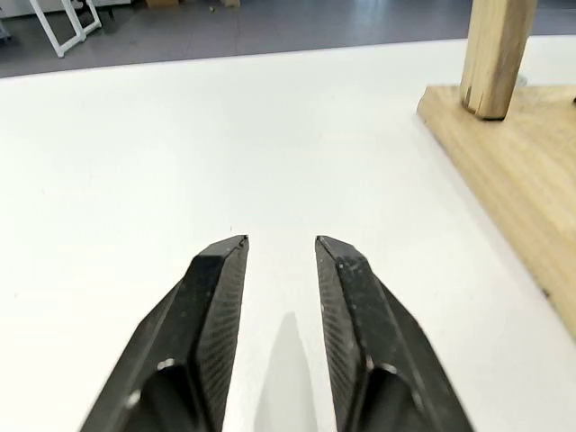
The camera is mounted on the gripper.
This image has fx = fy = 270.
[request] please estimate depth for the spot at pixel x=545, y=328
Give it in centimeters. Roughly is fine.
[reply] Its depth is about 13cm.
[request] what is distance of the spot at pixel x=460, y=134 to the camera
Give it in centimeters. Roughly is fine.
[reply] It's about 22cm away.
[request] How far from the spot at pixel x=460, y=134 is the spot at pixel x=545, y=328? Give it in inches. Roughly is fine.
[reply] It's about 6in.
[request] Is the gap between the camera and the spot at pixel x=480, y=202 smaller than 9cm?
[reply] no
